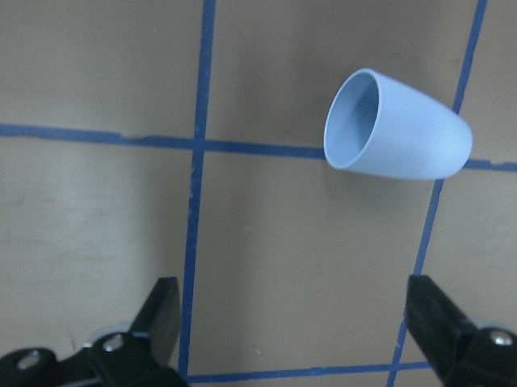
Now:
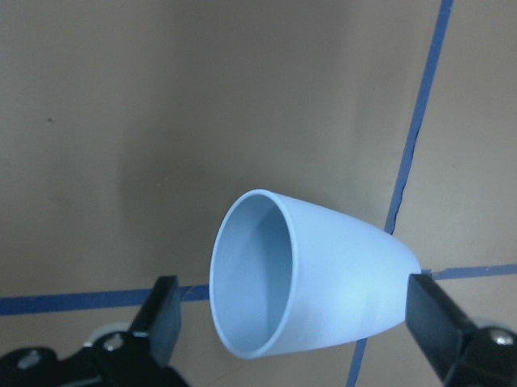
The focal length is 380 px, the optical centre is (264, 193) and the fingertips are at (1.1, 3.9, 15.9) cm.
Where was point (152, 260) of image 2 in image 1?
[290, 127]
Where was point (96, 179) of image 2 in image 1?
[262, 71]
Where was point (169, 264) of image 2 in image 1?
[299, 130]
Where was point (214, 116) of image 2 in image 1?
[331, 31]
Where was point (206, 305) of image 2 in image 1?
[319, 162]
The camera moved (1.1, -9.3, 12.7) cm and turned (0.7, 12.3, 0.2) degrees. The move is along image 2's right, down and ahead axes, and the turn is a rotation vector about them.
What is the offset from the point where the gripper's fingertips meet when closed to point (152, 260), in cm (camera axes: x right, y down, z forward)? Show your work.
Match in image 1: (290, 127)
Lens distortion: small
With the camera's turn undone = (290, 127) rotated by (-0.7, -12.3, -0.2) degrees = (208, 131)
Parallax in y = 131 - 260 = -129 px
Pixels from centre = 131 - 193 = -62 px
Depth = (focal length * move down - pixels from centre * move ahead) / parallax = (380 * (-9.3) - (-62) * 12.7) / (-129) = (-3534 - (-787.4)) / (-129) = -2746.6 / (-129) = 21.3 cm
Right of the camera = (x - centre x) * depth / focal length = (152 - 264) * 21.3 / 380 = -6.3 cm
Down from the camera = (y - centre y) * depth / focal length = (260 - 193) * 21.3 / 380 = 3.8 cm
Offset = (right, down, depth) - fingertips = (-6.3, 3.8, 21.3) - (1.1, 3.9, 15.9) = (-7.4, -0.1, 5.4) cm
Would closing now pinch that exact spot? no
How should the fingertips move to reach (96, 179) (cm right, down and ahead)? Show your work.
Match in image 1: (262, 71)
Lens distortion: small
With the camera's turn undone = (262, 71) rotated by (-0.7, -12.3, -0.2) degrees = (179, 73)
Parallax in y = 73 - 179 = -106 px
Pixels from centre = 73 - 193 = -120 px
Depth = (focal length * move down - pixels from centre * move ahead) / parallax = (380 * (-9.3) - (-120) * 12.7) / (-106) = (-3534 - (-1524)) / (-106) = -2010 / (-106) = 19.0 cm
Right of the camera = (x - centre x) * depth / focal length = (96 - 264) * 19.0 / 380 = -8.4 cm
Down from the camera = (y - centre y) * depth / focal length = (179 - 193) * 19.0 / 380 = -0.7 cm
Offset = (right, down, depth) - fingertips = (-8.4, -0.7, 19.0) - (1.1, 3.9, 15.9) = (-9.5, -4.6, 3.1) cm
Would closing now pinch that exact spot? no
